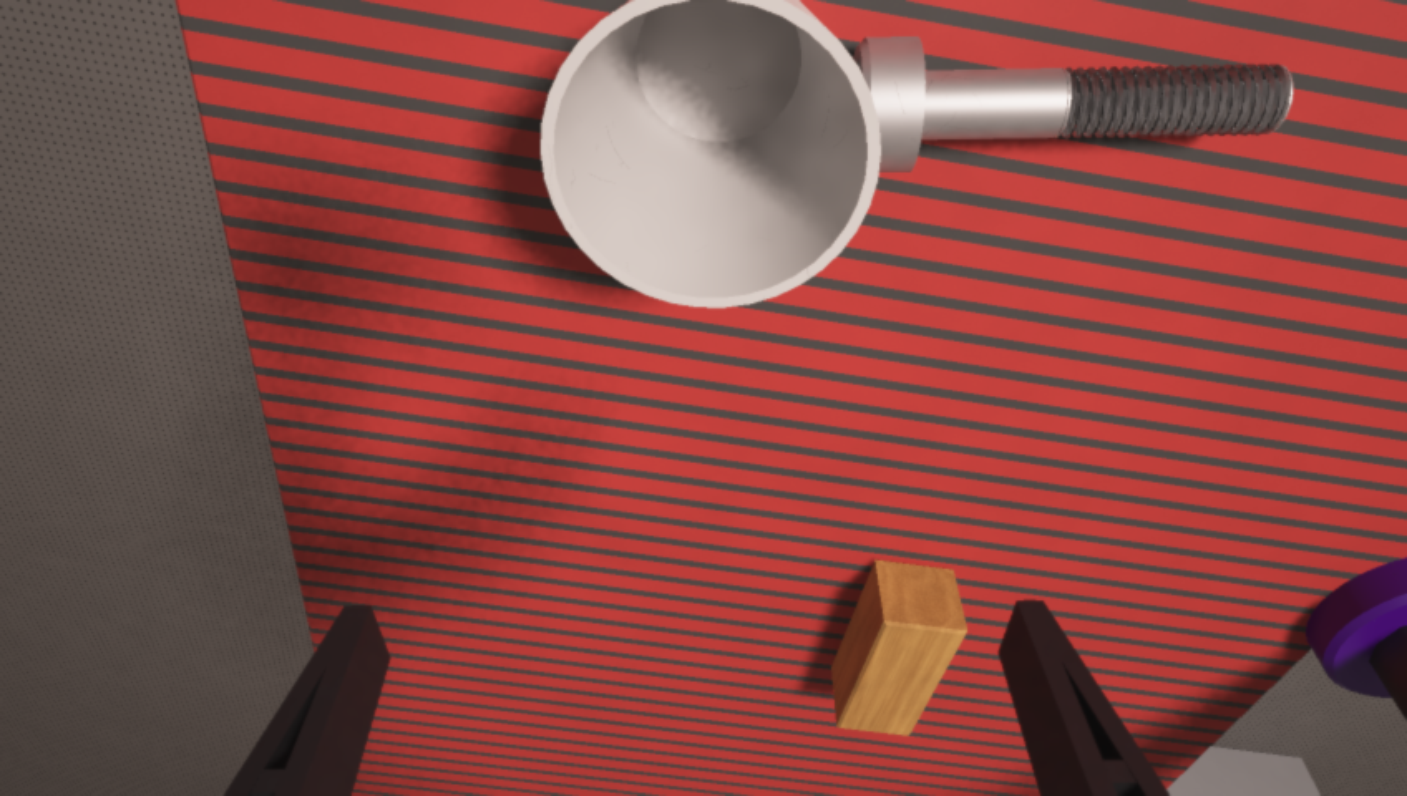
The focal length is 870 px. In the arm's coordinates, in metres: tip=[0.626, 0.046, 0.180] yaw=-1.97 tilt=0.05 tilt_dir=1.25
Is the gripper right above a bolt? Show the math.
Bolt: at (1061, 100)
Spot straight below the gripper: (727, 76)
Offset right in the picture ≈ 0.095 m
Offset up in the picture ≈ 0.002 m
Picture right, in the arm's axes = (cos(yaw), sin(yaw)) = (cos(-1.97), sin(-1.97)) = (-0.389, -0.921)
Picture up, in the arm's axes = (-sin(yaw), cos(yaw)) = (0.921, -0.389)
Move = offset right × picture right + offset up × picture up = 0.095 × (-0.389, -0.921) + 0.002 × (0.921, -0.389) = (-0.035, -0.088) m
Target = tip + move = (0.626, 0.046) + (-0.035, -0.088) = (0.591, -0.042) m
Length of the move = √((-0.035)² + (-0.088)²) = 0.095 m
Lined up (within 0.02 m)? 0.095 ≥ 0.02, so no
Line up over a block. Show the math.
Block: at (896, 647)
Spot straight below the gripper: (727, 76)
Offset right in the picture ≈ 0.082 m
Offset up in the picture ≈ -0.244 m
Picture right, in the arm's axes = (cos(yaw), sin(yaw)) = (cos(-1.97), sin(-1.97)) = (-0.389, -0.921)
Picture up, in the arm's axes = (-sin(yaw), cos(yaw)) = (0.921, -0.389)
Move = offset right × picture right + offset up × picture up = 0.082 × (-0.389, -0.921) + (-0.244) × (0.921, -0.389) = (-0.257, 0.019) m
Target = tip + move = (0.626, 0.046) + (-0.257, 0.019) = (0.369, 0.065) m
Length of the move = √((-0.257)² + 0.019²) = 0.258 m
Already lined up (within 0.02 m)? 0.258 ≥ 0.02, so no
